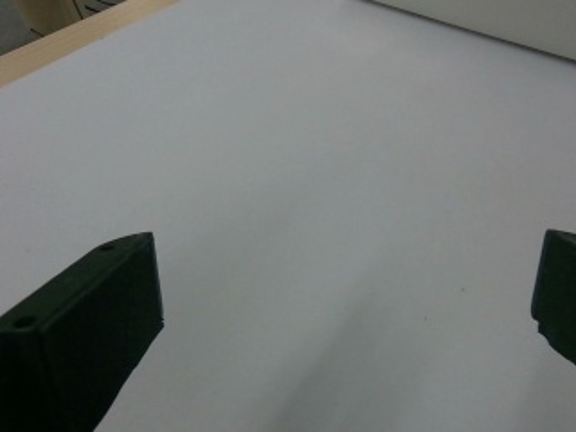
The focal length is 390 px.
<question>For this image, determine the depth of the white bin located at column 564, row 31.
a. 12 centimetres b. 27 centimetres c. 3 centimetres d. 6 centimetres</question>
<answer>b. 27 centimetres</answer>
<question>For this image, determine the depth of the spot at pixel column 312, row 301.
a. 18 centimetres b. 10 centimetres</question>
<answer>a. 18 centimetres</answer>
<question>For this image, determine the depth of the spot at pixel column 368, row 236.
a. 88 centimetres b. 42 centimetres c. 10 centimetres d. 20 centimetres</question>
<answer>d. 20 centimetres</answer>
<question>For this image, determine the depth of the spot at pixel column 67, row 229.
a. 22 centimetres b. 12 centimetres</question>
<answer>a. 22 centimetres</answer>
